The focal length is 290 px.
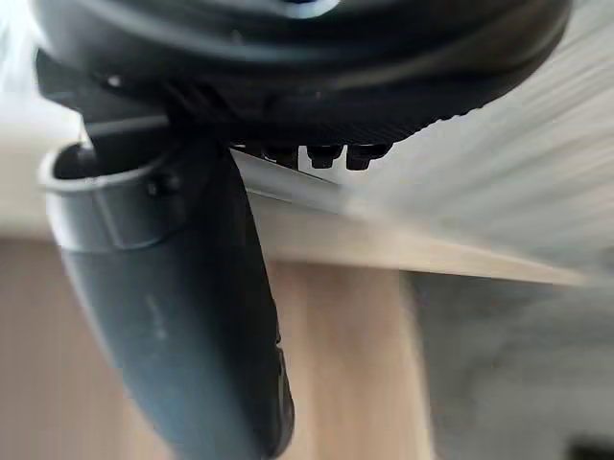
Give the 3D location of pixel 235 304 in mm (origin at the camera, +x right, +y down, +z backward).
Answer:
(-16, 15, -59)

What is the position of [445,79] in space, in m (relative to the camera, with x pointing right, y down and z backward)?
(0.024, -0.028, -0.052)

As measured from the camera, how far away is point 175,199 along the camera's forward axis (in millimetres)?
49

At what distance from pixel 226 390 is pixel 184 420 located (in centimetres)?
1.3

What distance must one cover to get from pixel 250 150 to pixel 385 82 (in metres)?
0.072

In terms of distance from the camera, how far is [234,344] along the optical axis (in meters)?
0.061

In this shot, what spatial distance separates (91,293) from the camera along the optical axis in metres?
0.051

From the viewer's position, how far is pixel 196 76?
4.6 centimetres

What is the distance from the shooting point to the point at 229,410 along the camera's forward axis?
0.068m

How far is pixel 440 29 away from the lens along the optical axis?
0.140 ft

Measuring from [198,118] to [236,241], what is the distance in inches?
0.98

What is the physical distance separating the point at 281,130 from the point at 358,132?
0.066 feet

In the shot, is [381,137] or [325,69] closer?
[325,69]

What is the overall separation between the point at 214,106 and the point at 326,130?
0.085 feet

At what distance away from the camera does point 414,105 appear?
0.199 feet

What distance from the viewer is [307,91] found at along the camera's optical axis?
50 millimetres

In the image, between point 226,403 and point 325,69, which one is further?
point 226,403

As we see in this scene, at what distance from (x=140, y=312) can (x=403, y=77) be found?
0.203 ft

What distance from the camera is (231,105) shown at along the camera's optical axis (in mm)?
53

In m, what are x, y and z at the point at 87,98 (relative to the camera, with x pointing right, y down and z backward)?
(-0.038, -0.023, -0.049)
